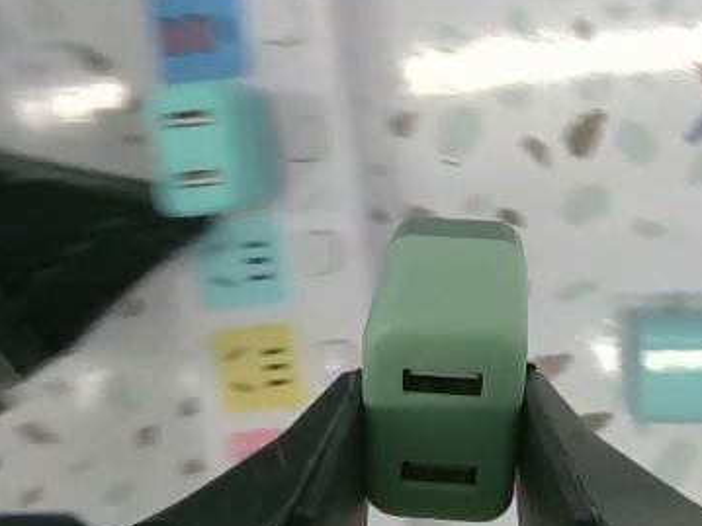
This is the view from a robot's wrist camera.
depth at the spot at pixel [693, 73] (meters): 0.28
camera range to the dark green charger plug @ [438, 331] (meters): 0.12
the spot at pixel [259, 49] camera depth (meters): 0.28
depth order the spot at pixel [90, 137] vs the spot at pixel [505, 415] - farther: spot at pixel [90, 137]
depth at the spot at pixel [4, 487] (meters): 0.37
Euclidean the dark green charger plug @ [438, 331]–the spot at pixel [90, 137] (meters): 0.26
